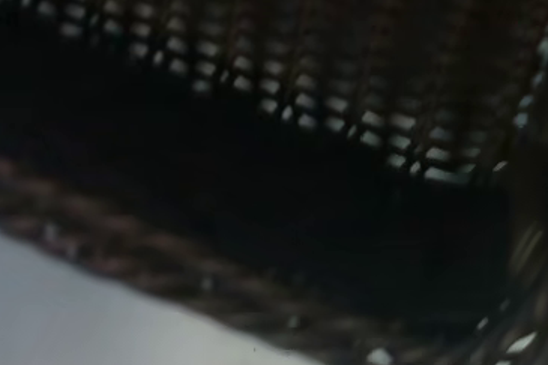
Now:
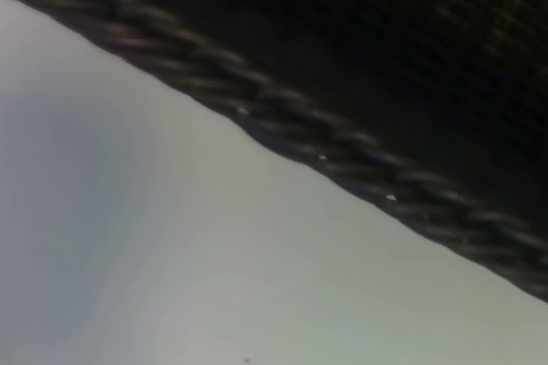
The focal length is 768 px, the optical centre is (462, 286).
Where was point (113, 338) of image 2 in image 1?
[113, 341]
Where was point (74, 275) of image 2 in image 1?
[74, 278]
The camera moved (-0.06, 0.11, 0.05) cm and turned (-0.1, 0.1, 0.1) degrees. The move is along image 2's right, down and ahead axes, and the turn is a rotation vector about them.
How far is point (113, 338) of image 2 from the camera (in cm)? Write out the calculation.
In image 1: (113, 341)
Lens distortion: small
Corrected for the turn = (113, 341) rotated by (0.1, -0.1, -0.1) degrees = (112, 340)
Shift in y = 340 - 338 = 2 px, too small to triangulate
Depth by eye: about 33.4 cm
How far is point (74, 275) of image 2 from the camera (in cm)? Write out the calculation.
In image 1: (74, 278)
Lens distortion: small
Corrected for the turn = (74, 278) rotated by (0.1, -0.1, -0.1) degrees = (72, 277)
Shift in x = 72 - 74 = -2 px, too small to triangulate
Depth by eye: about 33.4 cm
